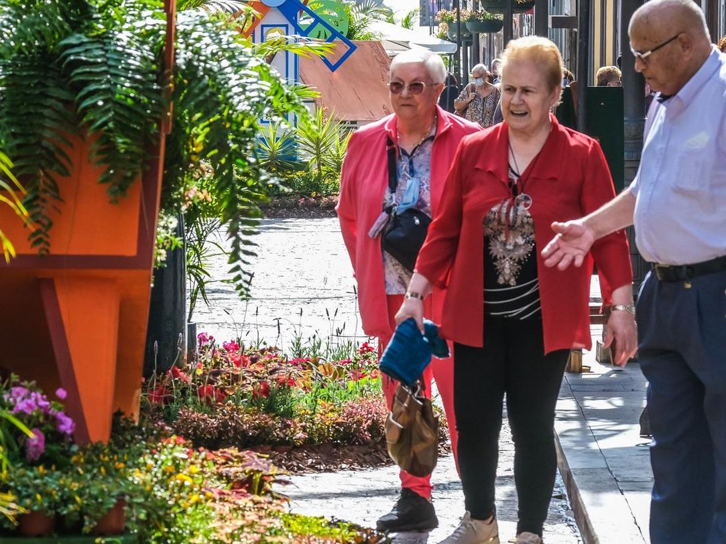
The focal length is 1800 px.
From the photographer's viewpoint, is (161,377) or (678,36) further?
(161,377)

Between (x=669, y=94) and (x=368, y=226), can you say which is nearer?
(x=669, y=94)

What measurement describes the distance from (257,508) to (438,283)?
39.3 inches

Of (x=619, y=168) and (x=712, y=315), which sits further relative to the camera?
(x=619, y=168)

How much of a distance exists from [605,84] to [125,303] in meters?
8.81

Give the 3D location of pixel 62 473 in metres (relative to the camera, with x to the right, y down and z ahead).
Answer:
(-0.90, 0.60, 5.34)

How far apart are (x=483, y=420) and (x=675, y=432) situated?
0.85m

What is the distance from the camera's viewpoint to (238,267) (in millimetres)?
5676

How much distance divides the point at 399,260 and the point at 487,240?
32.7 inches

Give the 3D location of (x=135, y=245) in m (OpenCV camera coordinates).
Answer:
(-0.71, -0.08, 5.58)

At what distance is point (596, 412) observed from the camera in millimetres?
8864

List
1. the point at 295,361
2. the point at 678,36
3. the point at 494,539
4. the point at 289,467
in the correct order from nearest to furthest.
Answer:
the point at 678,36, the point at 494,539, the point at 289,467, the point at 295,361

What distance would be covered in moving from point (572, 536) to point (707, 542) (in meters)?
1.32

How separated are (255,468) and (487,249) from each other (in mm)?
1400

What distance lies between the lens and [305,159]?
2428 centimetres

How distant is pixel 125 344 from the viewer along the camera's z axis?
20.6 ft

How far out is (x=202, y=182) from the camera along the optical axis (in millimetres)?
6011

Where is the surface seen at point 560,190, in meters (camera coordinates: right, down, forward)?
(0.65, -0.27, 5.95)

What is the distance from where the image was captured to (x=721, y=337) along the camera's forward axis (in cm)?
525

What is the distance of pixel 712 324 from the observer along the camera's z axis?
5254mm

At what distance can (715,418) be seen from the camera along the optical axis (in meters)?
5.32

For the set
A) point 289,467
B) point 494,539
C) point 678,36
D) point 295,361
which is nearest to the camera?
point 678,36

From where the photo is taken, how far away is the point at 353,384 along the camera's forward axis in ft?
29.4
